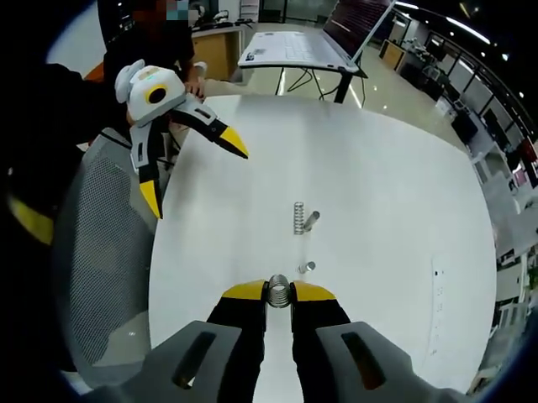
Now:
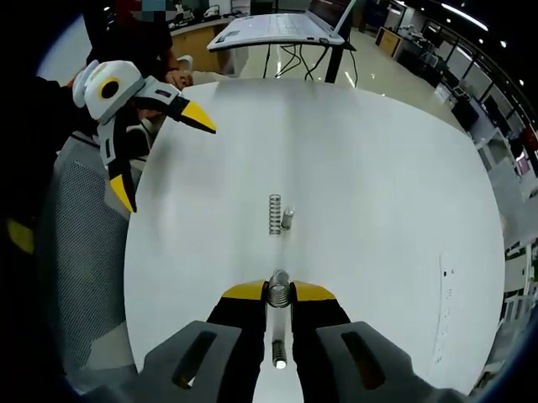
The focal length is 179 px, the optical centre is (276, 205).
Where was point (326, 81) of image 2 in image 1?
[335, 100]
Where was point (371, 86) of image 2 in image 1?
[376, 103]
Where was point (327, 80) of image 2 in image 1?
[336, 99]
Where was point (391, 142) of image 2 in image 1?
[394, 161]
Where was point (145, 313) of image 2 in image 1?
[168, 313]
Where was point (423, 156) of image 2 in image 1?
[421, 174]
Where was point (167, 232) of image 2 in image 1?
[196, 236]
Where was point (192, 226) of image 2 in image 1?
[221, 232]
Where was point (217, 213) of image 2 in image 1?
[245, 221]
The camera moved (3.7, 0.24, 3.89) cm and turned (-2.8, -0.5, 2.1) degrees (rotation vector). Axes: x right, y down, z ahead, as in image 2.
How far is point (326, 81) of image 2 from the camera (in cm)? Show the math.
Match in image 1: (335, 100)
Lens distortion: too large to triangulate
Estimated depth ≈ 48.7 cm
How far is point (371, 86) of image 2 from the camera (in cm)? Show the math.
Match in image 1: (376, 103)
Lens distortion: too large to triangulate
Estimated depth ≈ 168.7 cm
